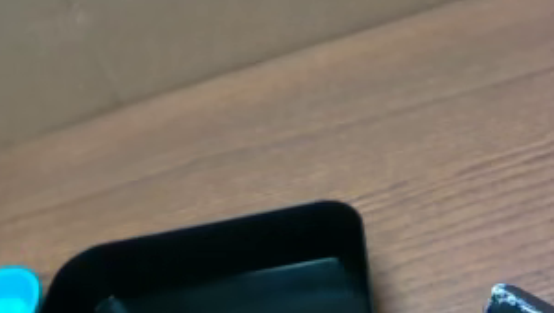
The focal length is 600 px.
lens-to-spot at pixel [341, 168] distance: 43.7 cm
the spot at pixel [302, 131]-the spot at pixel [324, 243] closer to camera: the spot at pixel [324, 243]
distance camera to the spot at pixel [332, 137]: 47.5 cm
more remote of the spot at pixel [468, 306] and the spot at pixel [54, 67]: the spot at pixel [54, 67]
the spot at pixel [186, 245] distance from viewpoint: 36.0 cm
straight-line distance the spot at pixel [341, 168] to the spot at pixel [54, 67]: 34.1 cm
